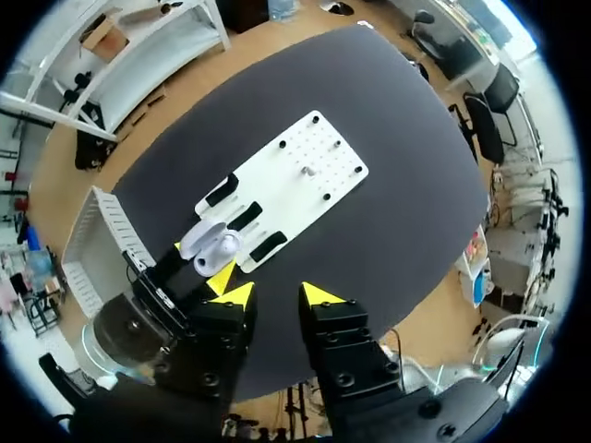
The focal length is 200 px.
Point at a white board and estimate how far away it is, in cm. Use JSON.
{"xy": [290, 194], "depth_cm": 33.7}
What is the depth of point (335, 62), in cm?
33.4
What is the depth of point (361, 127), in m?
0.340
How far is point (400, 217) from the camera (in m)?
0.349
